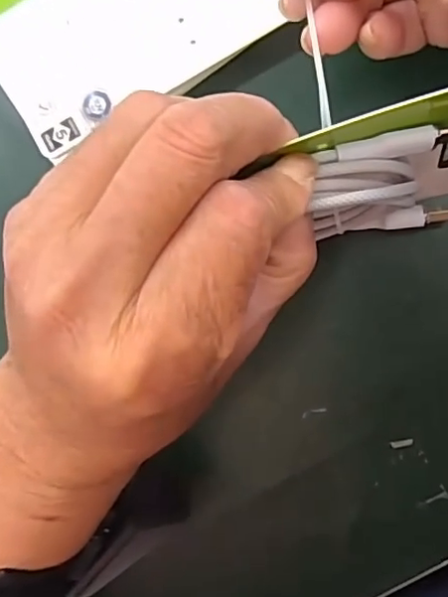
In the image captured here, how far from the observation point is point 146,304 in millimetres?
141

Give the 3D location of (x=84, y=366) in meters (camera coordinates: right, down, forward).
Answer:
(-0.032, 0.016, 0.142)

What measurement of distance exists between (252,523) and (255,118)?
20.0cm

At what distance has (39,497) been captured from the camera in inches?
8.00

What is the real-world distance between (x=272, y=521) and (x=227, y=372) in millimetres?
119

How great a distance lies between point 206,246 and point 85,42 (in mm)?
174

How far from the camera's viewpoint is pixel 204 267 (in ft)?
0.46

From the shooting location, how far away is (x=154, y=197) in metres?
0.14

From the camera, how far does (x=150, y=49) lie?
26.3 cm

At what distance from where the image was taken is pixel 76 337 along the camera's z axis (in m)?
0.14

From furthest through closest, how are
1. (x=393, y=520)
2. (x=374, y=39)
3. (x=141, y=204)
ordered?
1. (x=393, y=520)
2. (x=374, y=39)
3. (x=141, y=204)

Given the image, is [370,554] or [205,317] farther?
[370,554]

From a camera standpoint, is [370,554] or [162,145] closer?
[162,145]

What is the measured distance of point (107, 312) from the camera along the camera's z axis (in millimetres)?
142

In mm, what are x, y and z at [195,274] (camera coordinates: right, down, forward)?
(-6, -6, 141)

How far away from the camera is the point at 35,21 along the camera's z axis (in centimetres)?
26.9

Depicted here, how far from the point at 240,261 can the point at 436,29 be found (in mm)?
146

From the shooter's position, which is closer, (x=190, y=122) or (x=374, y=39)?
(x=190, y=122)

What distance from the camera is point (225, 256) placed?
0.14 meters

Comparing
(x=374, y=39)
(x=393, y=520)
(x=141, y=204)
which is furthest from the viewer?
(x=393, y=520)

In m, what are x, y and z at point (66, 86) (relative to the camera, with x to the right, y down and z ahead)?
(-0.072, -0.098, 0.277)

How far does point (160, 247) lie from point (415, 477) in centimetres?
18.9
